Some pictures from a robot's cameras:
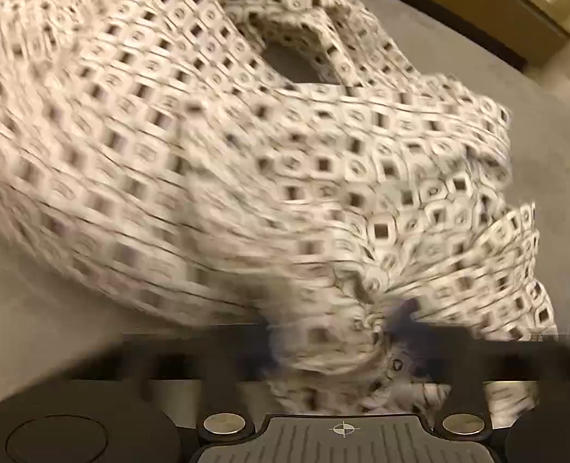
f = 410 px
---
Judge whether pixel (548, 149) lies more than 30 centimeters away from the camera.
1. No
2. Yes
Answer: 2. Yes
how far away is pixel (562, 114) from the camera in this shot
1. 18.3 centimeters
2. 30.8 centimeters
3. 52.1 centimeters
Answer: 3. 52.1 centimeters
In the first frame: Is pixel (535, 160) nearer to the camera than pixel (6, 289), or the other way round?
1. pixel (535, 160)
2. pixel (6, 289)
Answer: 2. pixel (6, 289)
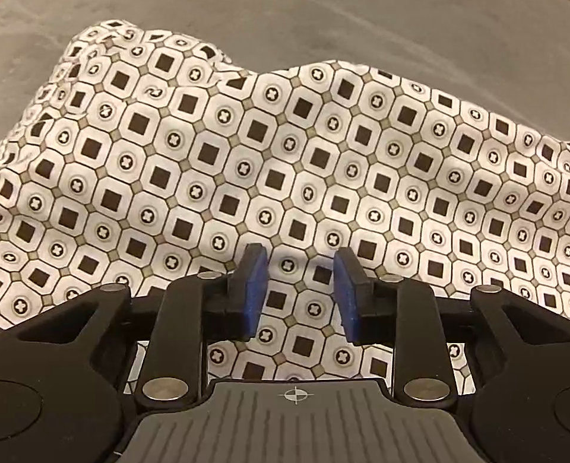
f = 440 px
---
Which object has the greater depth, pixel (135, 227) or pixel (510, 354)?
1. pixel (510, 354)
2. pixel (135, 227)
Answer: 2. pixel (135, 227)
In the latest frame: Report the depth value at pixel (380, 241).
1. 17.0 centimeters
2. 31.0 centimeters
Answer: 1. 17.0 centimeters
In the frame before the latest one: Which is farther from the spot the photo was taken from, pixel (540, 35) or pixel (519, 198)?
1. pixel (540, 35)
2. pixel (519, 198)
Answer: 1. pixel (540, 35)
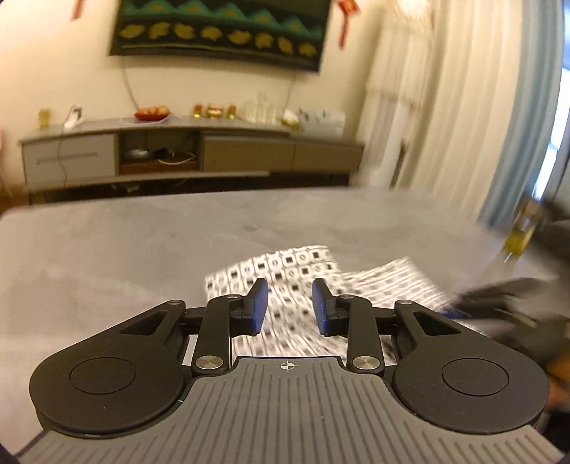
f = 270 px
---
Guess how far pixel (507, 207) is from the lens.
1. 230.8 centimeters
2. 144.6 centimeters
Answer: 2. 144.6 centimeters
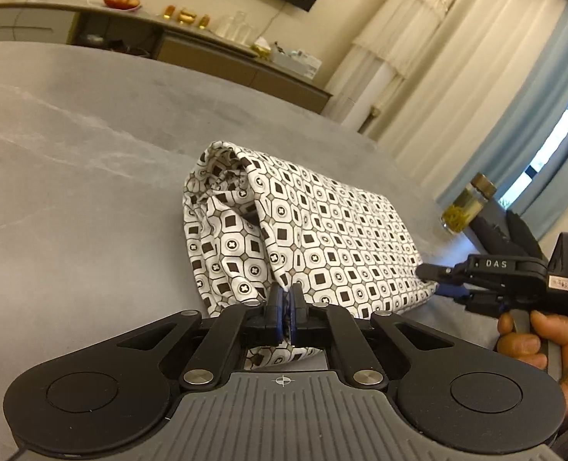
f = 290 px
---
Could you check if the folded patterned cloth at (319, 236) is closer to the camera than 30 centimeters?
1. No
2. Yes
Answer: 2. Yes
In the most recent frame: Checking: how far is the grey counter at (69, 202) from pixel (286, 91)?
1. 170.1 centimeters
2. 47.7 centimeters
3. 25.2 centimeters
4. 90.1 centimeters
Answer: 1. 170.1 centimeters
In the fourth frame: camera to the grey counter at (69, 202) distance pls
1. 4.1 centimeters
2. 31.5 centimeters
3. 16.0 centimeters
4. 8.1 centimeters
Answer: 3. 16.0 centimeters
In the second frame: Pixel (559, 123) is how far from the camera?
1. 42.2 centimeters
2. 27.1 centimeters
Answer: 2. 27.1 centimeters
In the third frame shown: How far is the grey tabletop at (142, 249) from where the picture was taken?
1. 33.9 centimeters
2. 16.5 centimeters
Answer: 1. 33.9 centimeters
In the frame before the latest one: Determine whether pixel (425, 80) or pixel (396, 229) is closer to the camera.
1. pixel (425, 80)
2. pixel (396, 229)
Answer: 2. pixel (396, 229)
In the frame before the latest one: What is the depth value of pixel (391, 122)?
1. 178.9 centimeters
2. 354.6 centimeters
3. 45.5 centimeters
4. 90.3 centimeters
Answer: 1. 178.9 centimeters
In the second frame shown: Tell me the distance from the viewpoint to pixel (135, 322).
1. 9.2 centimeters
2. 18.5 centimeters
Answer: 1. 9.2 centimeters
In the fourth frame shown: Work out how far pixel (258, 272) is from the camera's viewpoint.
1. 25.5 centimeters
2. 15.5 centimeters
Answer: 2. 15.5 centimeters
